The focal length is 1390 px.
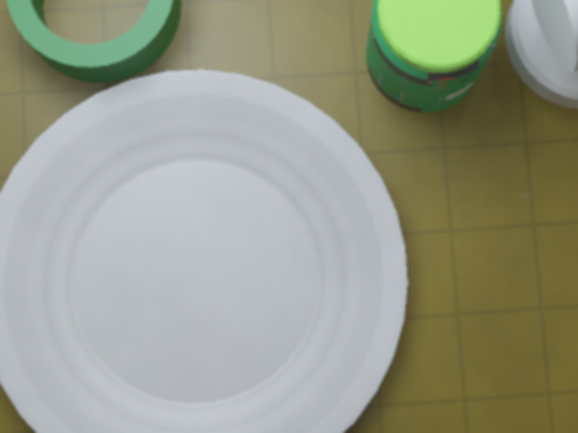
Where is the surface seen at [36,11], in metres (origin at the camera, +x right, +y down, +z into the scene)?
(-0.159, -0.129, 0.882)

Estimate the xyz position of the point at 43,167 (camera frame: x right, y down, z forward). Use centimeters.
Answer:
(-15.5, -3.2, 89.0)

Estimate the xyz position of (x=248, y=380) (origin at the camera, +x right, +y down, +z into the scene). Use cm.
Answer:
(-2.5, 10.3, 88.4)

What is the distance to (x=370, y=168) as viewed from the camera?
883 mm

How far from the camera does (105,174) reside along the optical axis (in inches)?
35.31

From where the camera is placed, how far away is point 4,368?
0.873 metres

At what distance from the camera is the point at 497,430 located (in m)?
0.881

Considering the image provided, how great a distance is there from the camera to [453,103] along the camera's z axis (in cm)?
89.2

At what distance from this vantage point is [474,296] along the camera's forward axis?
891 mm

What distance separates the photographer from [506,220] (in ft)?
2.942

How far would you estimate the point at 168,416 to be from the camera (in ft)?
2.885

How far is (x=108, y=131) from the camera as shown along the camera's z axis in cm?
89.4
